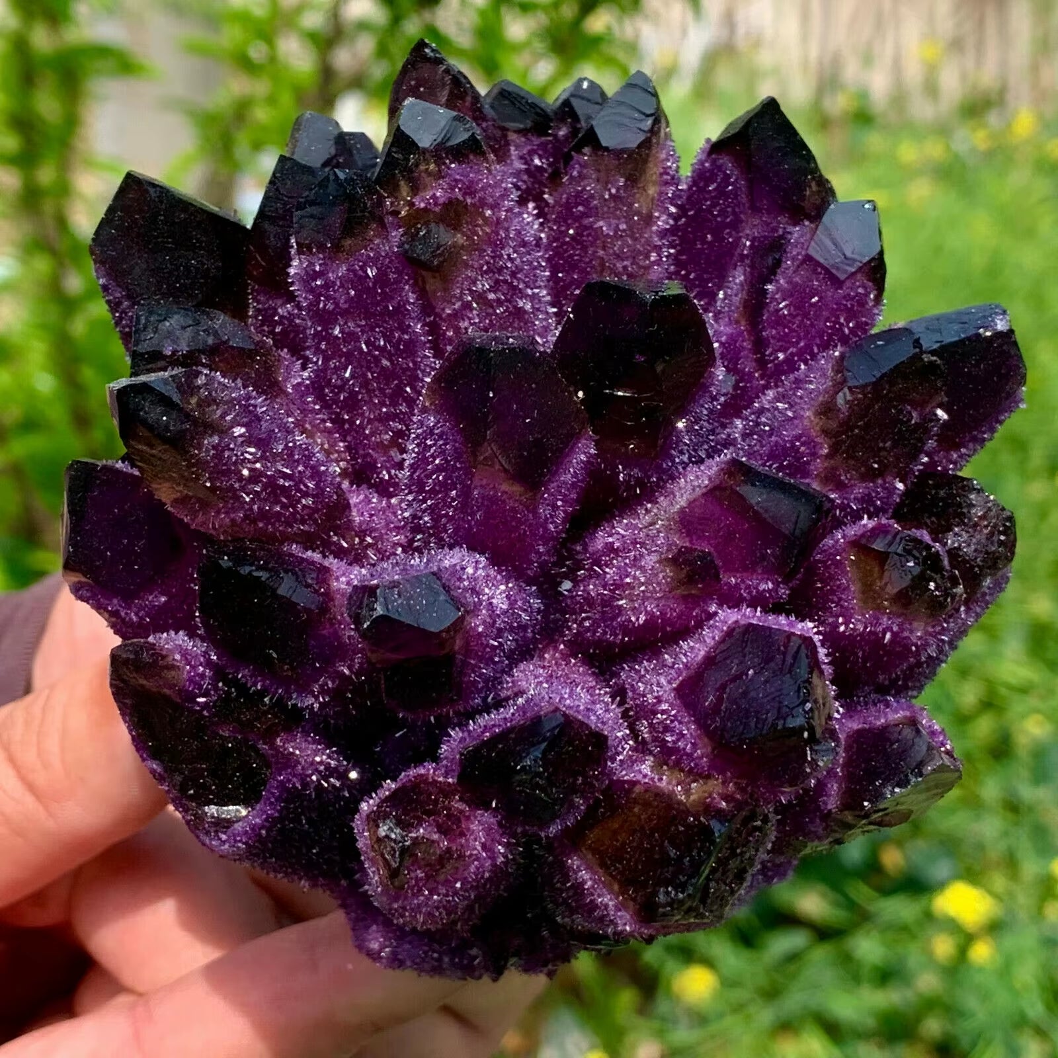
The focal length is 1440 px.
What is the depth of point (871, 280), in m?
0.169
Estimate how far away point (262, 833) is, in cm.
16.7
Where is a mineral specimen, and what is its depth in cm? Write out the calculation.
Pixel: (530, 516)
Endpoints: (71, 472), (1004, 569)
Size in pixels = √((1004 − 71)² + (569 − 472)²) = 938 px
Actual size ≈ 10.5 cm
Depth = focal length × actual size ÷ size in pixels = 1440 × 10.5 ÷ 938 = 16.1 cm
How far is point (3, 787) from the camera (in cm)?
21.0
